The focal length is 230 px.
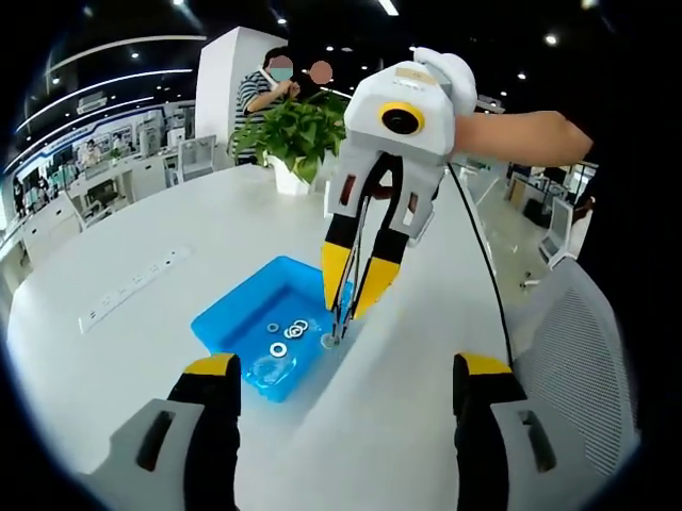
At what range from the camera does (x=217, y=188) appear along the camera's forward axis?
71.9cm

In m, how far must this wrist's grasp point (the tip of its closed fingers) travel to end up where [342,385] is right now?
0.126

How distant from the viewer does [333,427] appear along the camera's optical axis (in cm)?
17.2

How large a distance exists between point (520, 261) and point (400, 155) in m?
2.851

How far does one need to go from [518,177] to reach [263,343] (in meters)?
6.063

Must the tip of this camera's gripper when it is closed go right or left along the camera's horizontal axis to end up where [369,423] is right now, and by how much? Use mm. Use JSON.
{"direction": "right", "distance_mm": 20}

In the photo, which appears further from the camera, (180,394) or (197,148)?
(197,148)

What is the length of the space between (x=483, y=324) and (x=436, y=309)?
87mm

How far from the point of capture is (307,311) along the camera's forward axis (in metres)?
0.298

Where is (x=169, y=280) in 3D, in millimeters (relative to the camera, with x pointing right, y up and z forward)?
(-305, -41, 302)

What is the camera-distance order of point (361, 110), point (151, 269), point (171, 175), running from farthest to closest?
point (171, 175) > point (151, 269) > point (361, 110)

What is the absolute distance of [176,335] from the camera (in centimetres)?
22.2

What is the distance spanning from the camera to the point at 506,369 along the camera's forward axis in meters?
0.072

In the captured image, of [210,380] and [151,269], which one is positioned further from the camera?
[151,269]

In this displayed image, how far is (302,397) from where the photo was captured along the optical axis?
19.6 cm

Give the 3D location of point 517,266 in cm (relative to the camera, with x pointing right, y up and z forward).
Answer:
(193.5, -11.0, 200.7)

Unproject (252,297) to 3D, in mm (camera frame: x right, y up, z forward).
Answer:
(-121, -53, 271)

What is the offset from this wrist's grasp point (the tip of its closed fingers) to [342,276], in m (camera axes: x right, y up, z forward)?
(-0.006, 0.045, 0.040)

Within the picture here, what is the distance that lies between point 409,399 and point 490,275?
353 millimetres

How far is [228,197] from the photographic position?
2.111ft

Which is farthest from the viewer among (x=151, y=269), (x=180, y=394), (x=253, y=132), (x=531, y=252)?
(x=531, y=252)

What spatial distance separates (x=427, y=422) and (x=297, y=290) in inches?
9.74

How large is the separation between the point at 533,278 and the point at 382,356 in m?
2.553

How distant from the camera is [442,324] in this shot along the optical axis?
0.301 m

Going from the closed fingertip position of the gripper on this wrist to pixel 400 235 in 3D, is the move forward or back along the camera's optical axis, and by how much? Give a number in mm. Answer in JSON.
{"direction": "forward", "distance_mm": 39}

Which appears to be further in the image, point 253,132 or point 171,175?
point 171,175

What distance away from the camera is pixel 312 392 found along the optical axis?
0.203 meters
